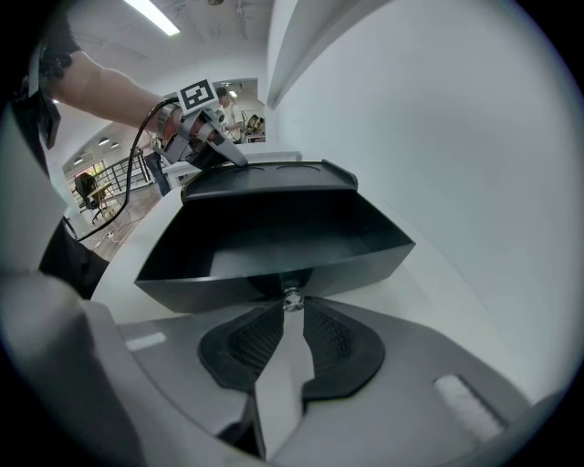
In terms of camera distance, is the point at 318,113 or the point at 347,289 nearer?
the point at 347,289

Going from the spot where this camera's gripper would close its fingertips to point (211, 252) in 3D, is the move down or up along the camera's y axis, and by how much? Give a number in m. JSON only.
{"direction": "up", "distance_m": 0.025}

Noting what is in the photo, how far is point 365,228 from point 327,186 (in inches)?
3.23

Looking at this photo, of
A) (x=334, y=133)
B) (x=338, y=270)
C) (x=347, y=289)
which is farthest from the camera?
(x=334, y=133)

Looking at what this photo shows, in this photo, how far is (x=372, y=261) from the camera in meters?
0.117

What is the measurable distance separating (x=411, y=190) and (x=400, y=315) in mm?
246

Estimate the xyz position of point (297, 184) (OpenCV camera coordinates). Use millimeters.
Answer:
(4, -62, 179)

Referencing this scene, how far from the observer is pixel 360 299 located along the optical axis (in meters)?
0.129

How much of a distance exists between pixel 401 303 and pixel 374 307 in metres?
0.035

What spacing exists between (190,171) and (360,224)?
1.051 m

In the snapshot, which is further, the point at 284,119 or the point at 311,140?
the point at 284,119

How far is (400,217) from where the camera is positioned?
259mm

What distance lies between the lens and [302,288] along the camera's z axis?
4.61 inches

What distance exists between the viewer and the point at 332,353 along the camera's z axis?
0.221 ft

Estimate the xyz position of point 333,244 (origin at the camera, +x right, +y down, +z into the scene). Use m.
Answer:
(0.055, 0.020, 0.185)

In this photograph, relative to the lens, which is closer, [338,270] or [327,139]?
[338,270]

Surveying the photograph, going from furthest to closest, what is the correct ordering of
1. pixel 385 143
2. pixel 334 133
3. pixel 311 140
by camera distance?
pixel 311 140 → pixel 334 133 → pixel 385 143

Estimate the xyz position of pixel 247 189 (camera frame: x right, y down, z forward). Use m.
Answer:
(-0.058, -0.052, 0.164)

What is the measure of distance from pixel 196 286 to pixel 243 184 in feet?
0.444

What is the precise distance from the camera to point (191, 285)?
3.91 inches

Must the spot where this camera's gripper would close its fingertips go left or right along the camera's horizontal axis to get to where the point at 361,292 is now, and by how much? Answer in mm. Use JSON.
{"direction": "right", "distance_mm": 82}

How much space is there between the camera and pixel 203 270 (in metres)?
0.148

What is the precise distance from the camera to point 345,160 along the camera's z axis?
17.90 inches

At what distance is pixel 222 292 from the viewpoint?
107 mm

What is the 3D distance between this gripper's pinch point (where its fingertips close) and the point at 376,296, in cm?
10.3

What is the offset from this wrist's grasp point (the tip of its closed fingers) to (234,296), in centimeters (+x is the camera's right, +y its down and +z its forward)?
(-4.7, 0.7, 0.5)

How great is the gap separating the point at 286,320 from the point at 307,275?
57mm
